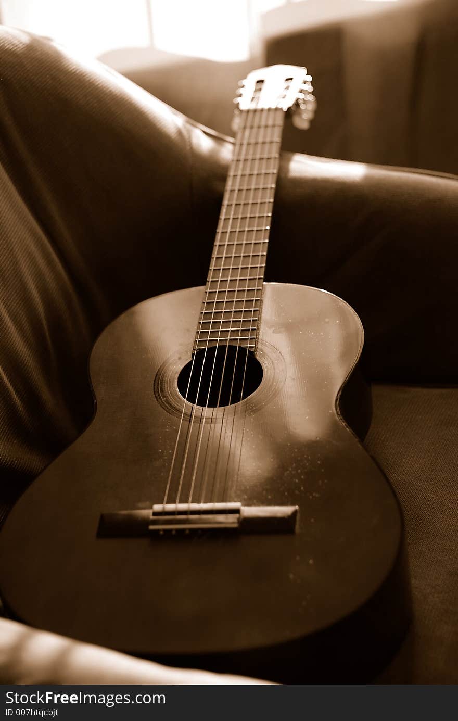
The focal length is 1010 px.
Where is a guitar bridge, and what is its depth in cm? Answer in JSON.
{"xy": [198, 520], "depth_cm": 92.6}
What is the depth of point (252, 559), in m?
0.894
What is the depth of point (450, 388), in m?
1.234
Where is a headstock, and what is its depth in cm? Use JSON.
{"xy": [278, 93], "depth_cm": 135.8}
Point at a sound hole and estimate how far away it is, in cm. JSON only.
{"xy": [220, 376], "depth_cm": 108.9}
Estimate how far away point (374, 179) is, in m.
1.237
